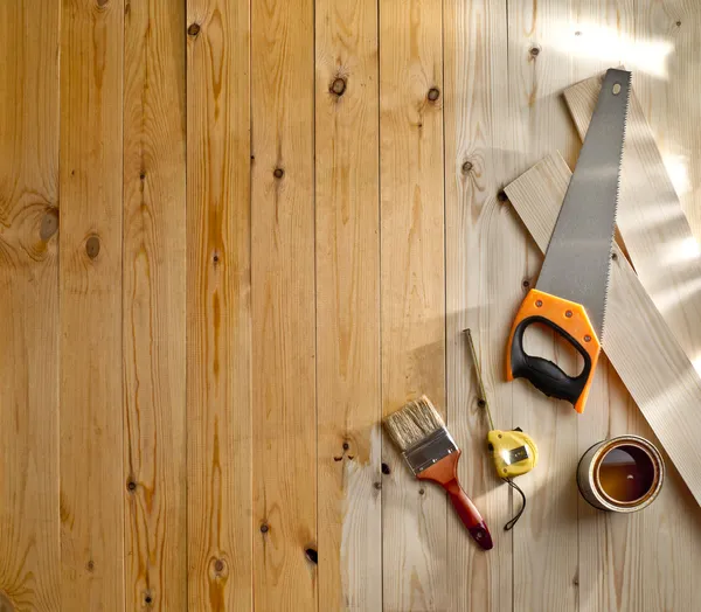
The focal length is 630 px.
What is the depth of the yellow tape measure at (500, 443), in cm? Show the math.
Endpoints: (468, 329), (510, 530)
True span: about 35.8 cm
Apparent span = sqrt((510 - 468)^2 + (530 - 329)^2) = 205 px
Depth = focal length * true span / apparent span = 630 * 35.8 / 205 = 110.0 cm
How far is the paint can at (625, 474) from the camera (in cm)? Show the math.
Endpoints: (575, 474), (664, 474)
True span: about 14.7 cm
Apparent span = 664 - 575 = 89 px
Depth = focal length * true span / apparent span = 630 * 14.7 / 89 = 104.1 cm
